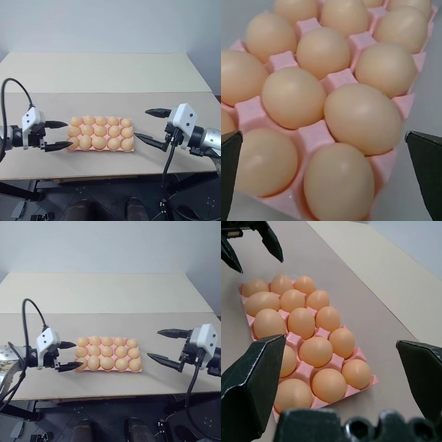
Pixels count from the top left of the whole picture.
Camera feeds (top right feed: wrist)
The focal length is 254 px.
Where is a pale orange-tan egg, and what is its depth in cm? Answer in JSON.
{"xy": [339, 184], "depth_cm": 12.0}
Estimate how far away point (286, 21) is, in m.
0.190
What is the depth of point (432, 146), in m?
0.085
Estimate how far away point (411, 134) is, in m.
0.101
